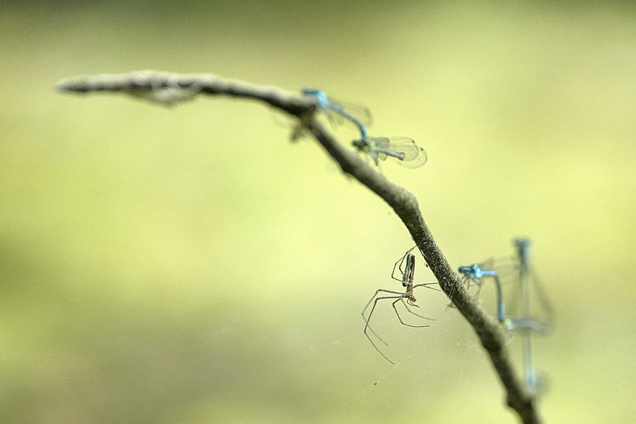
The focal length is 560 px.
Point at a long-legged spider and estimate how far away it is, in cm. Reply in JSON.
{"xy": [399, 297], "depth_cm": 14.1}
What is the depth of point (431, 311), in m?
0.13
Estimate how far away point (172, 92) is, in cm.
9.0
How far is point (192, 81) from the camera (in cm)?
9.0
